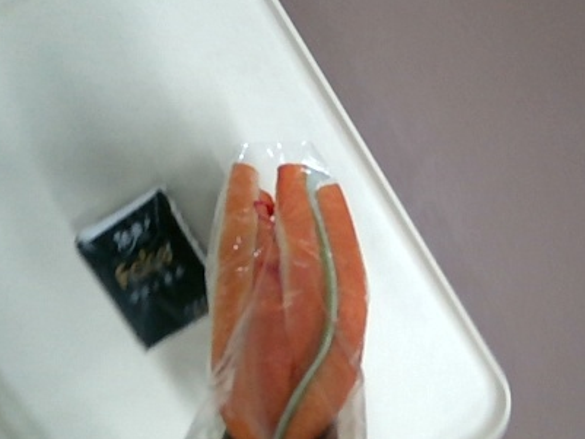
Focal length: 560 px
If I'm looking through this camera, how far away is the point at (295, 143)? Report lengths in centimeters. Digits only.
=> 32.7
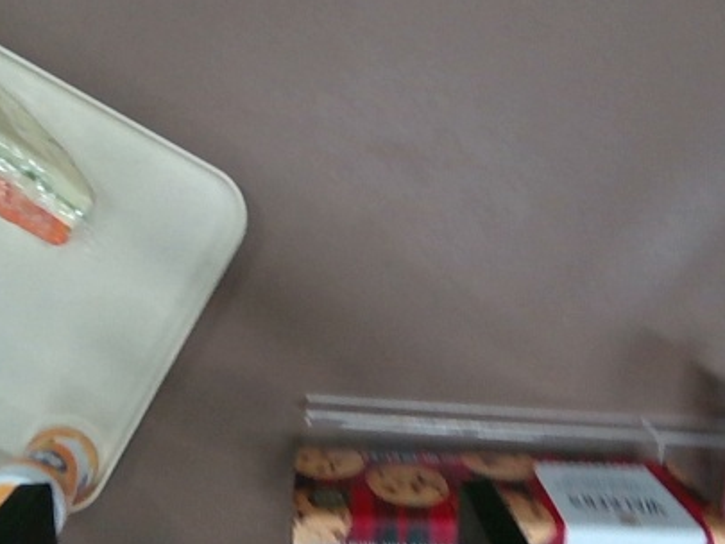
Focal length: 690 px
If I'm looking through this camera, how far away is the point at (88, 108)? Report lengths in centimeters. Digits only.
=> 43.7
